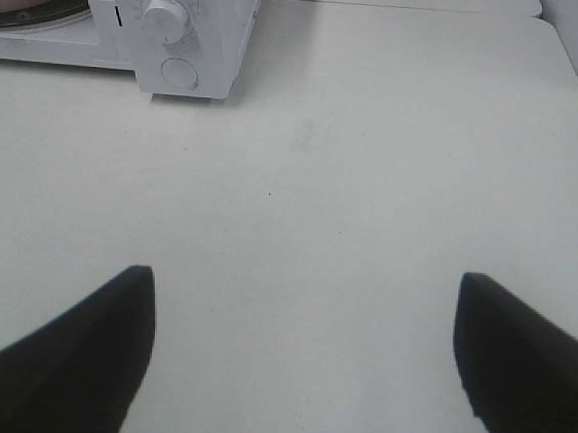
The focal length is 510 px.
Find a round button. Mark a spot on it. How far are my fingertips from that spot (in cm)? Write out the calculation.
Where the fingertips would meet: at (312, 304), depth ≈ 12.0 cm
Round button: at (165, 18), depth ≈ 44.9 cm
Ahead = object depth - fingertip depth = 44.9 - 12.0 = 32.9 cm
Right of the fingertips ≈ -12.7 cm
Down from the fingertips ≈ -16.4 cm
Total distance = sqrt(ahead^2 + right^2 + down^2) = sqrt(32.9^2 + (-12.7)^2 + (-16.4)^2) = 38.9 cm
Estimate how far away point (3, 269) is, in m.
0.410
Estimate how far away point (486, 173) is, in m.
0.498
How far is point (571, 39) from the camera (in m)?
0.637
